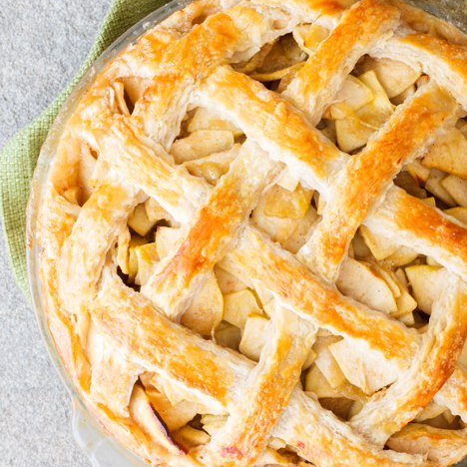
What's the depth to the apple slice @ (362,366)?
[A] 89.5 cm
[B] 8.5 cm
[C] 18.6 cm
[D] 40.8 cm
[D]
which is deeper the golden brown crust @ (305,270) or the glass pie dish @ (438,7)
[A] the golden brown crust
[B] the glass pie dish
[B]
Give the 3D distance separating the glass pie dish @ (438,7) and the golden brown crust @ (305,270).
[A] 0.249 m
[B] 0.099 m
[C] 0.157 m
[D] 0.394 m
[C]
